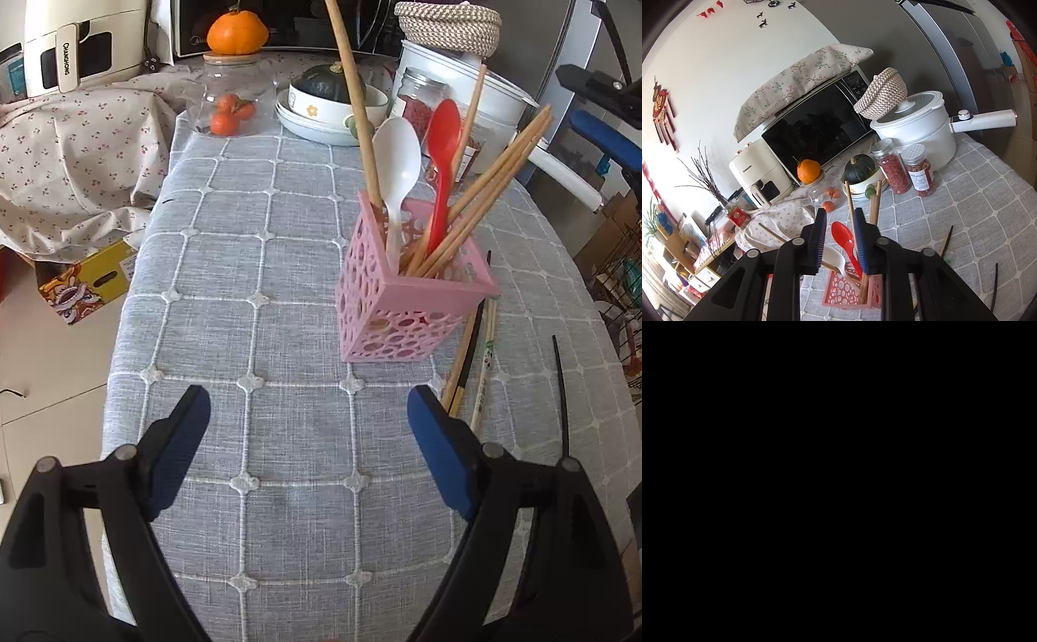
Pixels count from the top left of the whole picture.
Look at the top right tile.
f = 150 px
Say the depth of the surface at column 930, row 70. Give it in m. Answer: 0.374 metres, roughly.
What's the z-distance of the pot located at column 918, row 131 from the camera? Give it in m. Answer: Looks like 0.304 metres.
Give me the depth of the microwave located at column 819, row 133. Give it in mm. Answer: Close to 547 millimetres.
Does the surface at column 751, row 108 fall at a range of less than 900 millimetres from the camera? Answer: Yes
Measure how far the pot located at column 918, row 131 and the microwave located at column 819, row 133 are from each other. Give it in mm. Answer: Roughly 355 millimetres in a straight line.
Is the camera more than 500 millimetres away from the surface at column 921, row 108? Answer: No
